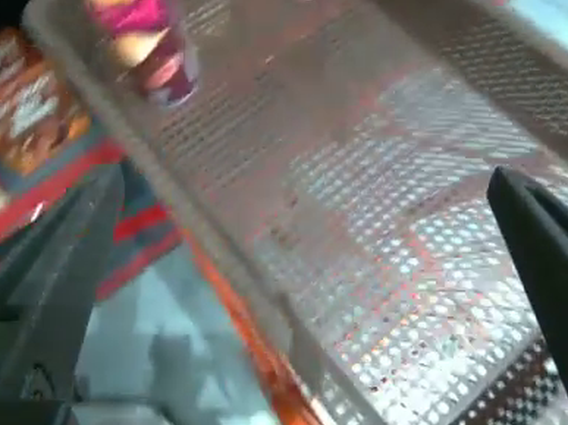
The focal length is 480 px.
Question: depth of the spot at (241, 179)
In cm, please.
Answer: 45.8cm.

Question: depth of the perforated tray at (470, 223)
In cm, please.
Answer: 44.6cm.

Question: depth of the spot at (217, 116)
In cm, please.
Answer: 48.2cm.

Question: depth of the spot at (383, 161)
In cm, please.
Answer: 46.5cm.

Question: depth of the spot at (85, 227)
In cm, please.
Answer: 9.7cm.

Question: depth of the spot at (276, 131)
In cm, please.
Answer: 47.6cm.

